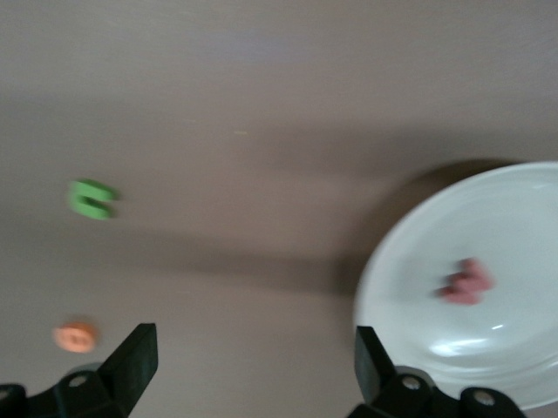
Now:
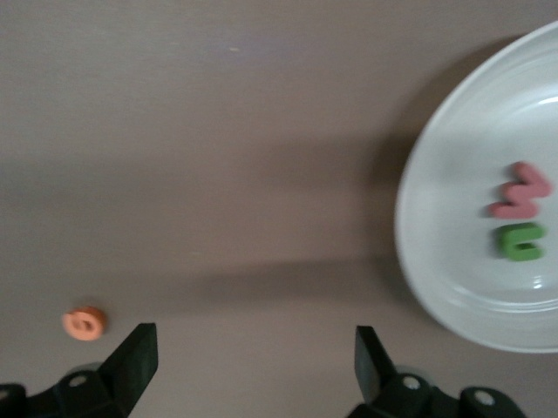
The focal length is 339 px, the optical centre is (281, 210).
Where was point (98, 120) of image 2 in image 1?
[109, 172]
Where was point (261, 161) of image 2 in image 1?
[250, 227]
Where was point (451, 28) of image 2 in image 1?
[428, 144]
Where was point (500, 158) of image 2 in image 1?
[454, 254]
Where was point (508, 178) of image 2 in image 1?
[458, 271]
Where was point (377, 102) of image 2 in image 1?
[358, 194]
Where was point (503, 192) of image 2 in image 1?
[452, 281]
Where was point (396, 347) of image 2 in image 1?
[347, 388]
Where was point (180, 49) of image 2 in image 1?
[190, 125]
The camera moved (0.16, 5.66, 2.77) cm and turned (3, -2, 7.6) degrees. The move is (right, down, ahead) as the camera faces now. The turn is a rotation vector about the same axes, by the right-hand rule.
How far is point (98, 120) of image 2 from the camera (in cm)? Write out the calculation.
In image 1: (109, 172)
Lens distortion: small
With the camera's turn undone = (109, 172) rotated by (-3, 2, -7.6) degrees = (122, 212)
Parallax in y = 212 - 120 = 92 px
Pixels from centre = 212 - 210 = 2 px
Depth = (focal length × move down - pixels from centre × move ahead) / parallax = (339 × 5.66 - 2 × 2.77) / 92 = (1918.74 - 5.54) / 92 = 1913.2 / 92 = 20.8 cm
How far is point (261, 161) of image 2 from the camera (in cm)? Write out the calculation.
In image 1: (250, 227)
Lens distortion: small
With the camera's turn undone = (250, 227) rotated by (-3, 2, -7.6) degrees = (265, 248)
Parallax in y = 248 - 161 = 87 px
Pixels from centre = 248 - 210 = 38 px
Depth = (focal length × move down - pixels from centre × move ahead) / parallax = (339 × 5.66 - 38 × 2.77) / 87 = (1918.74 - 105.26) / 87 = 1813.48 / 87 = 20.8 cm
